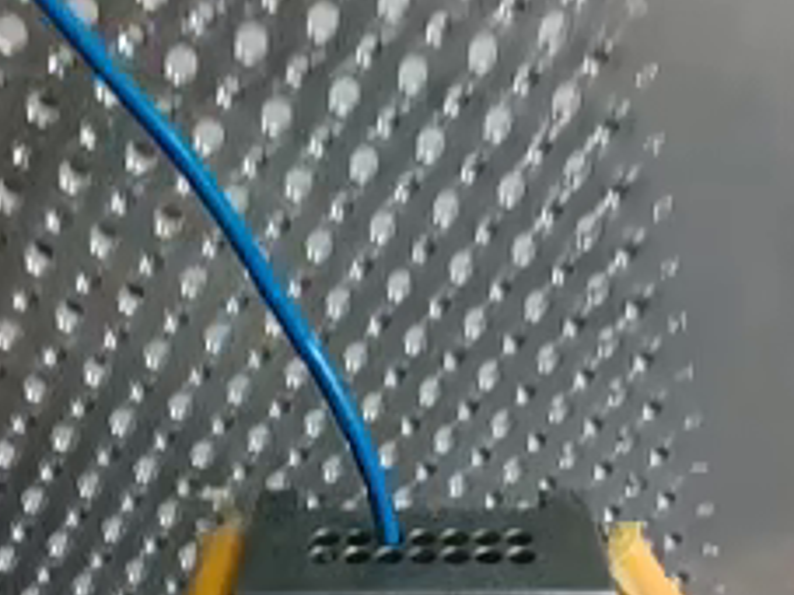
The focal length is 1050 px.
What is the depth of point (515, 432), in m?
0.359
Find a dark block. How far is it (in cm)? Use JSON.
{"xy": [428, 565], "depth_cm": 11.6}
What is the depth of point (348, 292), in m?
0.329
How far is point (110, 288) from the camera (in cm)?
31.9
